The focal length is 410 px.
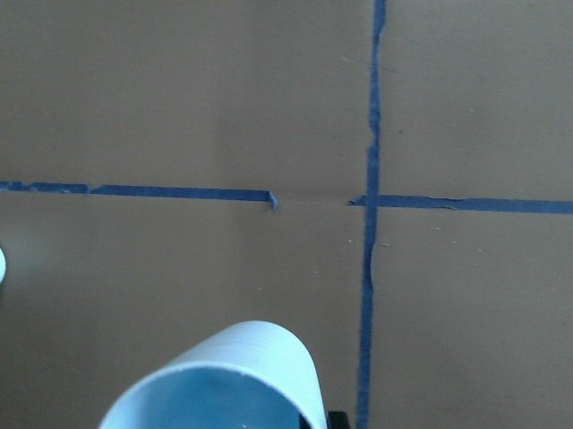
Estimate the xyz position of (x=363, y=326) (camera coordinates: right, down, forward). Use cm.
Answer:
(6.4, 9.7, 35.2)

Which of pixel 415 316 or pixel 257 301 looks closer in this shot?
pixel 415 316

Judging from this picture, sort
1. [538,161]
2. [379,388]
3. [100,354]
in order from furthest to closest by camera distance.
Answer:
[100,354] → [379,388] → [538,161]

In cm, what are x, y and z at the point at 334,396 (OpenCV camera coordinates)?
(4.1, 15.9, 35.9)

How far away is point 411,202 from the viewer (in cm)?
34.0

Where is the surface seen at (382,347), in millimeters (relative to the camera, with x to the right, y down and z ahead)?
(80, 113, 350)

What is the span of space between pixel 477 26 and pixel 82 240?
40.0cm

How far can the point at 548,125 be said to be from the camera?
12.49 inches

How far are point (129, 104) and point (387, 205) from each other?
255 mm

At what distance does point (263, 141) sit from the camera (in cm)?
36.5

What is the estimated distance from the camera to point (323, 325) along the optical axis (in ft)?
1.18

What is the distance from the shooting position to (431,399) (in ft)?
1.12

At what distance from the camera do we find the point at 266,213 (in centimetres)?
36.6

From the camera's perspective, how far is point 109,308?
1.319 feet

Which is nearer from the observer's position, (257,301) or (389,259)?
(389,259)

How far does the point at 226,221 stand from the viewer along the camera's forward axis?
1.228 ft

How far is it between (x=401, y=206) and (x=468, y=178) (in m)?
0.06

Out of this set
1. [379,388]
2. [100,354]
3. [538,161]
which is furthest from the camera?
[100,354]

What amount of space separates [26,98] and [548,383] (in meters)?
0.54

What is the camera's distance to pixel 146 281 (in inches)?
15.48

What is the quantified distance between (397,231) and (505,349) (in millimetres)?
126

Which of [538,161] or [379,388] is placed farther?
[379,388]
